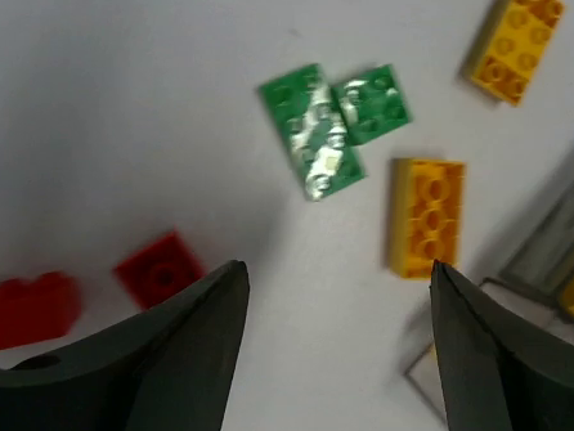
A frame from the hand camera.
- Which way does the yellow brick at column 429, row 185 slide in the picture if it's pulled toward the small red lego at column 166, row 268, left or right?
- left
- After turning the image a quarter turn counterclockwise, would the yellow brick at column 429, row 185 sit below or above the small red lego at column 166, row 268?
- above
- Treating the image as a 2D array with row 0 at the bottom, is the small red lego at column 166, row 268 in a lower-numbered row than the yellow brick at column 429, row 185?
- yes
